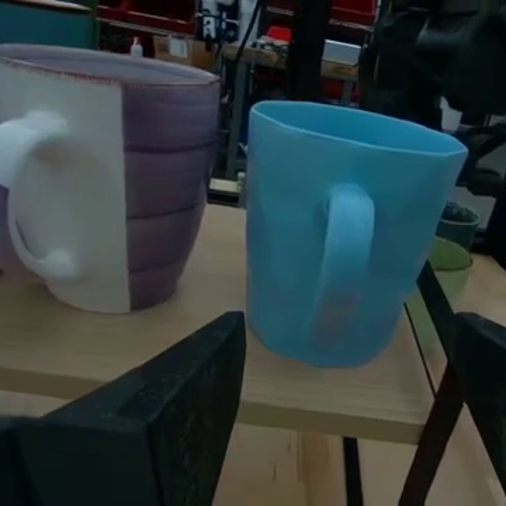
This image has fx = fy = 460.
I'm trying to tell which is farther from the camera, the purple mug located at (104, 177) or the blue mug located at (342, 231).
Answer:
The purple mug sits farther back.
